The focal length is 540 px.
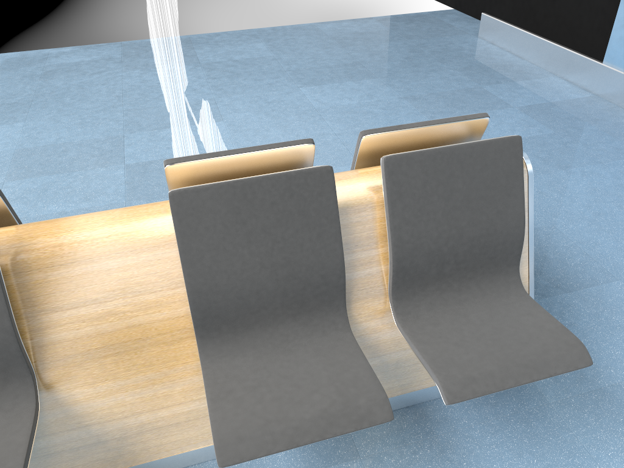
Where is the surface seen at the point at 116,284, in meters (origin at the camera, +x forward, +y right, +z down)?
(1.60, -0.58, 0.15)

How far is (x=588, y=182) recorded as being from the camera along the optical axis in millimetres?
3270

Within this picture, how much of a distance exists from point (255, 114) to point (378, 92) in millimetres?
1083

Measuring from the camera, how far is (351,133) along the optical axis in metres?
3.91

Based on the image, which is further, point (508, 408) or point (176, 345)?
point (508, 408)

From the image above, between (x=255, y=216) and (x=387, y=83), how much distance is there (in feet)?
11.5

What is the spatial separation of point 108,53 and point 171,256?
188 inches

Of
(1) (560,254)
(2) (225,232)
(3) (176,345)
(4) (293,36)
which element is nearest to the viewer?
(2) (225,232)

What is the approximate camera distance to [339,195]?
68.2 inches

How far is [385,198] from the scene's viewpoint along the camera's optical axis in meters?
1.71

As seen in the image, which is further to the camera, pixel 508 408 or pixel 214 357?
pixel 508 408

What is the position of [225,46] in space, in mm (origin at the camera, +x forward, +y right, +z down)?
(5771, -927, -2008)

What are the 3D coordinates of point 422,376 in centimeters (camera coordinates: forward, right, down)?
(197, 40, 52)

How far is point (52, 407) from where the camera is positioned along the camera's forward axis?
1641 millimetres

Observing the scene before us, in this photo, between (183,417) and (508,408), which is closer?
(183,417)

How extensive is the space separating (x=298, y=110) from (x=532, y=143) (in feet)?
5.74

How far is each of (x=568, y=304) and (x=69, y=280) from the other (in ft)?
6.66

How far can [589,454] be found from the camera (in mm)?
1810

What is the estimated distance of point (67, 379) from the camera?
163cm

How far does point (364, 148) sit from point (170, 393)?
1.03 metres

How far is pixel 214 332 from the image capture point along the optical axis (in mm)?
1677

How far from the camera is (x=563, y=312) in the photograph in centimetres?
236

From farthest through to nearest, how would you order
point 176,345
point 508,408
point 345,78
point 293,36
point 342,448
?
point 293,36 → point 345,78 → point 508,408 → point 342,448 → point 176,345
